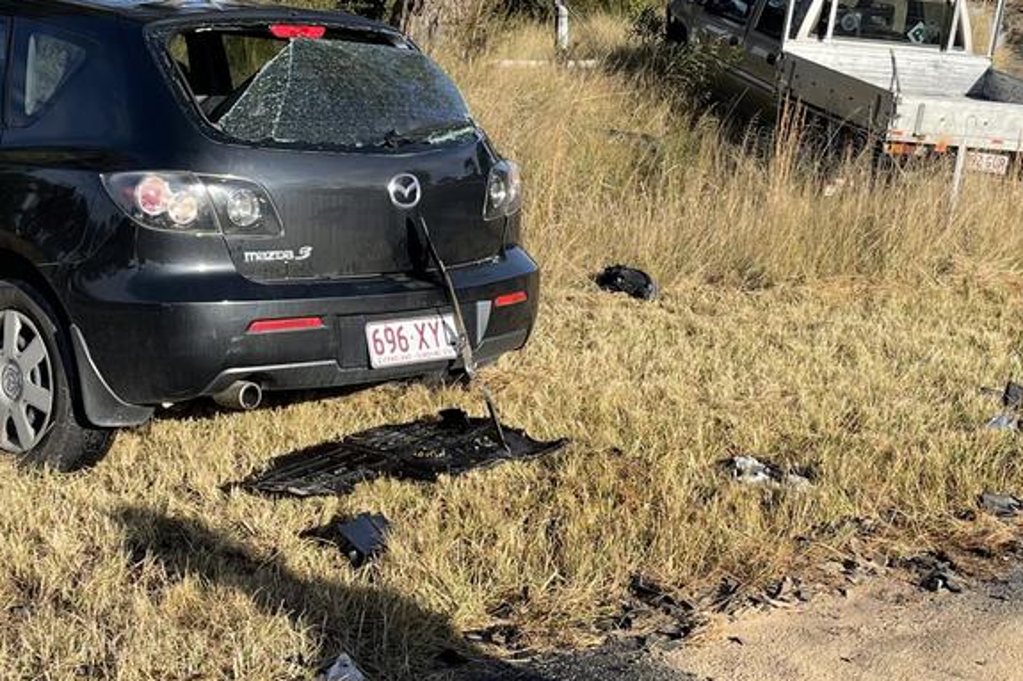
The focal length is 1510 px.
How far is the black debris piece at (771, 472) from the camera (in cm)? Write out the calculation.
Opposite edges: (721, 462), (811, 484)
True size ≈ 30.2 cm
Size in pixels = sqrt((811 - 721)^2 + (484 - 462)^2) = 93 px
Distance from the camera = focal length * true size / size in pixels = 1510 * 30.2 / 93 = 490.3 cm
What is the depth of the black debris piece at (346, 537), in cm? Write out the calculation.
Opposite edges: (300, 533), (390, 533)
True size ≈ 24.6 cm
Size in pixels = 390 - 300 = 90 px
Distance from the camera = focal length * true size / size in pixels = 1510 * 24.6 / 90 = 412.7 cm
